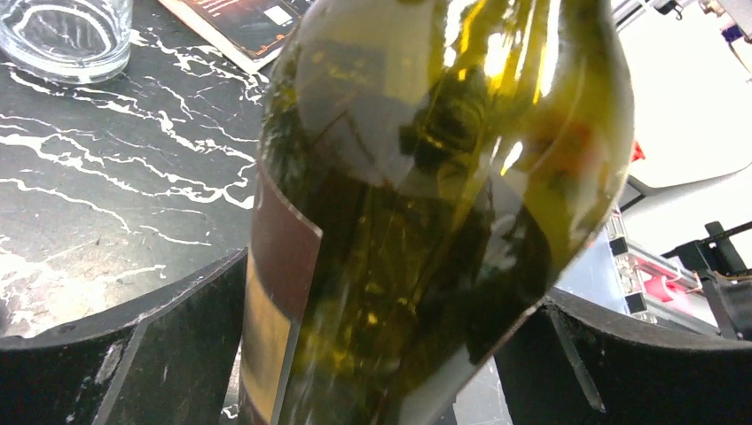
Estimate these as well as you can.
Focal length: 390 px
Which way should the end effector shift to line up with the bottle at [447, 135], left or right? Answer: Right.
